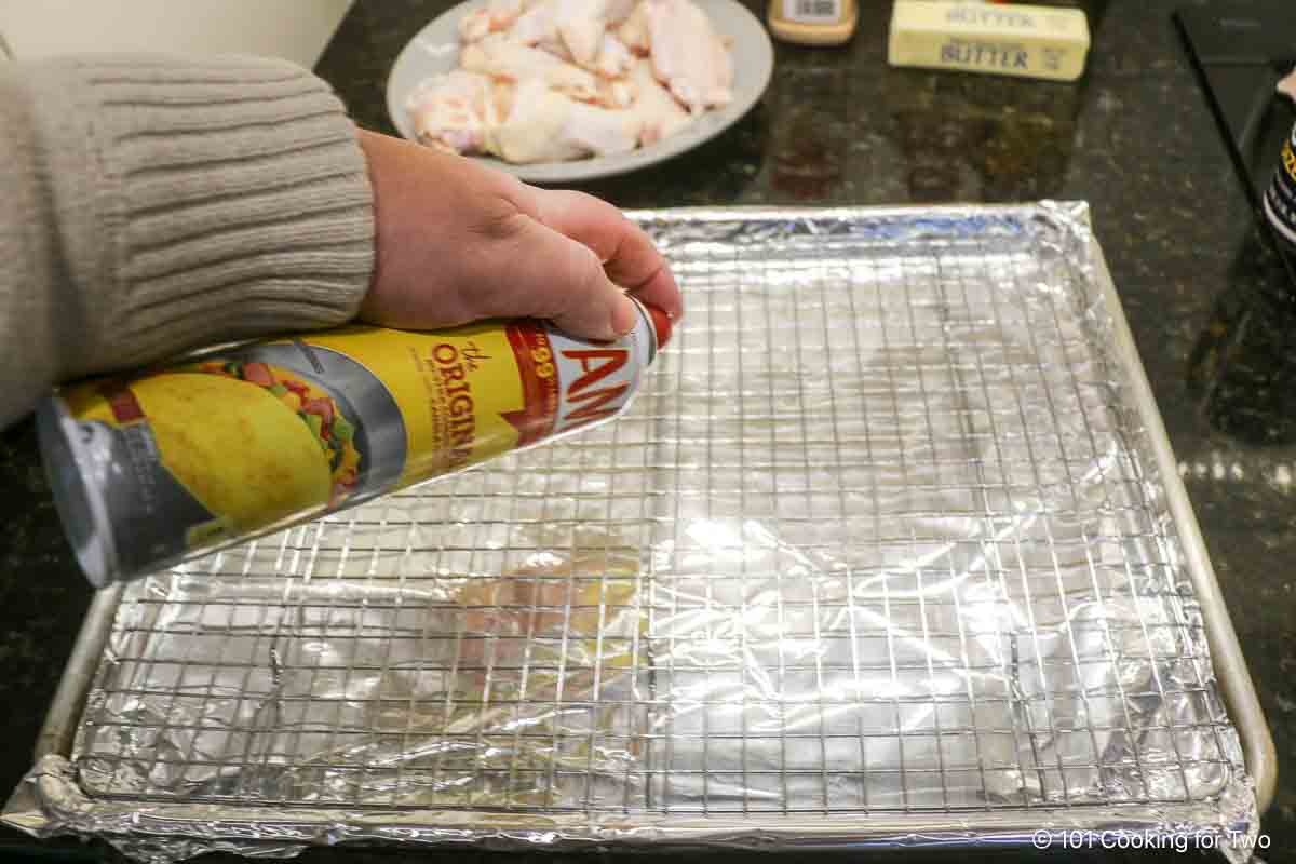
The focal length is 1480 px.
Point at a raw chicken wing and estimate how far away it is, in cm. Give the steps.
Pixel: (559, 127)
Edge pixels: (498, 125), (639, 131)
Apparent size = √((639 - 498)² + (131 - 125)²) = 141 px
True size ≈ 7.5 cm
Depth = focal length × true size / apparent size = 1480 × 7.5 / 141 = 78.7 cm
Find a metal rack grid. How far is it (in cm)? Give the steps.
Pixel: (726, 582)
Edge pixels: (91, 709), (1161, 491)
Apparent size = √((1161 - 91)² + (709 - 491)²) = 1092 px
True size ≈ 43.9 cm
Depth = focal length × true size / apparent size = 1480 × 43.9 / 1092 = 59.5 cm
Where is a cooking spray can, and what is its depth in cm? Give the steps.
Pixel: (311, 430)
Edge pixels: (52, 487), (669, 337)
Apparent size = √((669 - 52)² + (487 - 337)²) = 635 px
True size ≈ 20.1 cm
Depth = focal length × true size / apparent size = 1480 × 20.1 / 635 = 46.8 cm
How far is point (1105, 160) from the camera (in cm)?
81.7
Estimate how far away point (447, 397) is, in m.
0.502
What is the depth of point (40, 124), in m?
0.411
